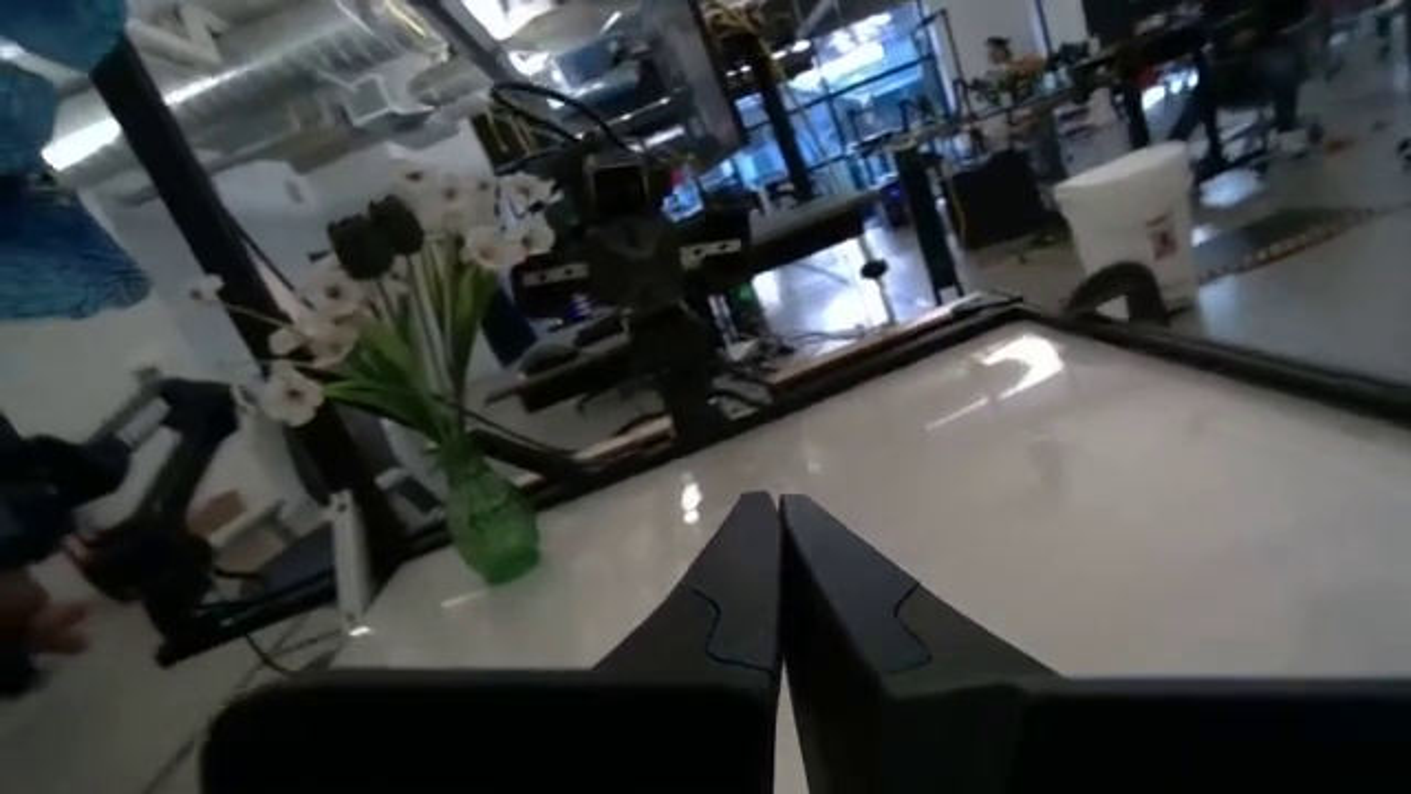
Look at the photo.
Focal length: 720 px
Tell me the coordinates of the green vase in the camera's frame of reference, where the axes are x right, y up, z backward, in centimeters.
[-19.2, -10.9, -62.5]
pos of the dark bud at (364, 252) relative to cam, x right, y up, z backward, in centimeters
[-24.2, 10.3, -49.5]
